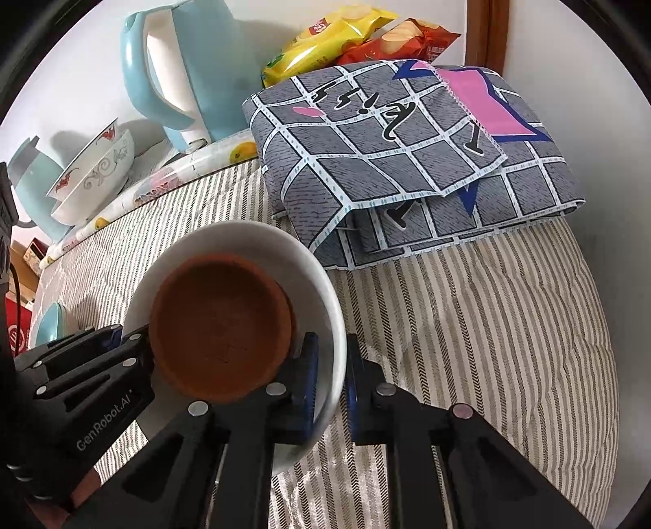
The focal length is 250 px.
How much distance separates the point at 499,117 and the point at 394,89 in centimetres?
9.7

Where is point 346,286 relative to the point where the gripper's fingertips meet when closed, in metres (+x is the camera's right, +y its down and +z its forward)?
(0.009, -0.030, 0.032)

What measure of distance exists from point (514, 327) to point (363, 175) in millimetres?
138

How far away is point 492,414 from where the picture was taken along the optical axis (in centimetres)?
11.2

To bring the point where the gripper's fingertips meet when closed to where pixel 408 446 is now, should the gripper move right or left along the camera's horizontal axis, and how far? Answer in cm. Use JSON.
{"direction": "right", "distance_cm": 1.9}

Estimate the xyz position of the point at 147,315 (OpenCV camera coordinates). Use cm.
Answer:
(-10.7, 2.3, 11.6)

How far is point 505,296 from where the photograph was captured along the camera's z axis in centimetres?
14.2

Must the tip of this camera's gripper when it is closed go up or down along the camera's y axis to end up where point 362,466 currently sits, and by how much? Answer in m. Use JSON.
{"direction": "down", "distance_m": 0.072}

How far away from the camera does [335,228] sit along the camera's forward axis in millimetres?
163

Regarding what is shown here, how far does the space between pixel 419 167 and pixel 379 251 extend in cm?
6.8

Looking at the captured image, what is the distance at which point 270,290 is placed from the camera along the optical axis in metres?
0.11

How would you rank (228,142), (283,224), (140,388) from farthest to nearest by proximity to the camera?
(228,142) → (283,224) → (140,388)

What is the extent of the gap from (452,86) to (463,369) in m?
0.22

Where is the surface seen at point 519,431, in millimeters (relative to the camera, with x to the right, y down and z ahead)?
(121, 98, 102)

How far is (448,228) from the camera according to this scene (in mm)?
164

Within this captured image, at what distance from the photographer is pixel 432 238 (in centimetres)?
16.3

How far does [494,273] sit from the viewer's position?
150mm

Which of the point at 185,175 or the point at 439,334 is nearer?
the point at 439,334

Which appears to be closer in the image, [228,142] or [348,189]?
[348,189]

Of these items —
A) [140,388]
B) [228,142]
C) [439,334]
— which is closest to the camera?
[140,388]

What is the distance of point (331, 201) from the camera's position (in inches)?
4.65

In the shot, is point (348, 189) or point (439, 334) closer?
point (348, 189)

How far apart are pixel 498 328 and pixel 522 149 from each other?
0.15 m

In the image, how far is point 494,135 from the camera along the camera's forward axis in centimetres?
15.0

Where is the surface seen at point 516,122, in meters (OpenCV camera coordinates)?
(0.167, -0.139, 0.146)

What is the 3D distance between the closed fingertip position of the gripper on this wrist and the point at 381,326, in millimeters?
35

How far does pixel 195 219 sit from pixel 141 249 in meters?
0.08
